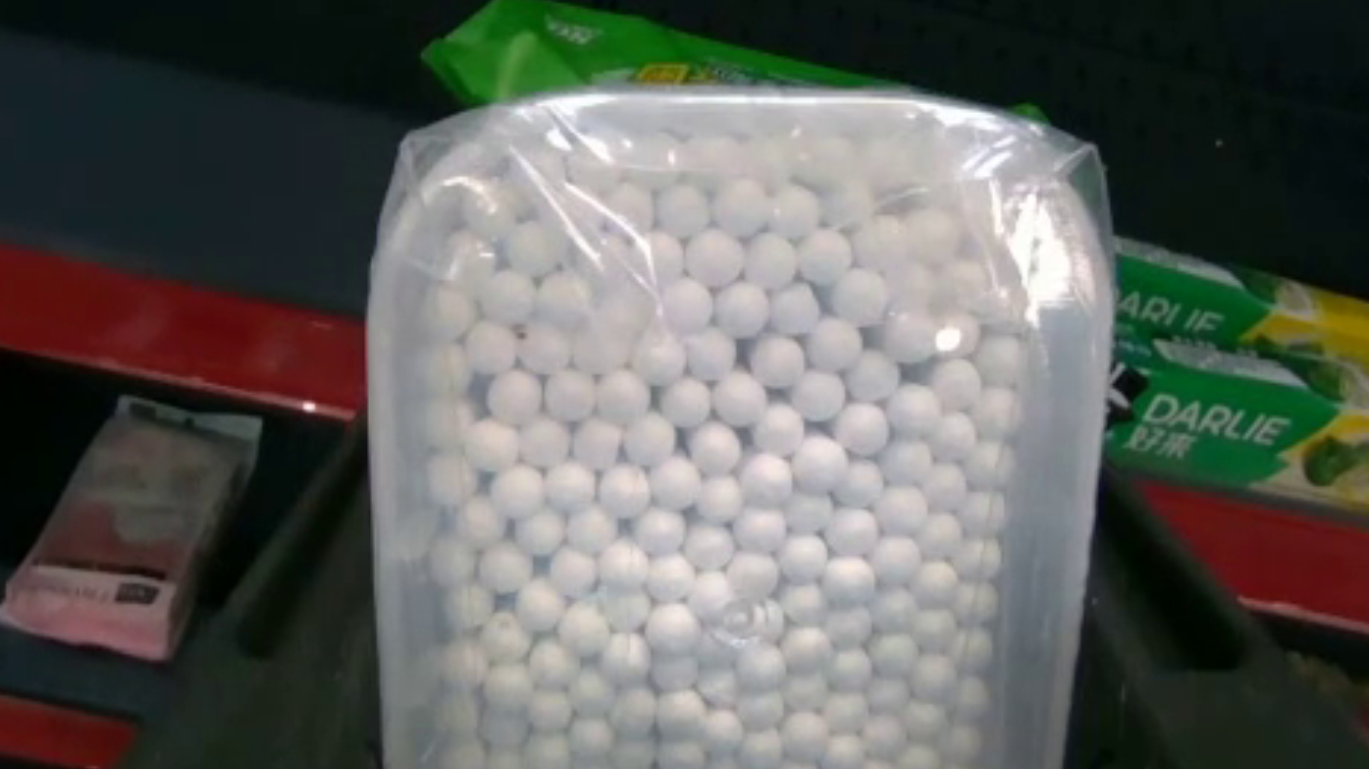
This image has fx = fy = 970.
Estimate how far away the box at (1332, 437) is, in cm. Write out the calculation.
Real size ≈ 5.6 cm
Endpoints: (1322, 498), (1346, 359)
Size in pixels = √((1346 − 1322)² + (498 − 359)²) = 141 px
Depth = focal length × real size / size in pixels = 970 × 5.6 / 141 = 38.5 cm
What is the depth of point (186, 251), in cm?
35.8
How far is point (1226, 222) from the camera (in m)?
0.614
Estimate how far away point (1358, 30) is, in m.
0.546
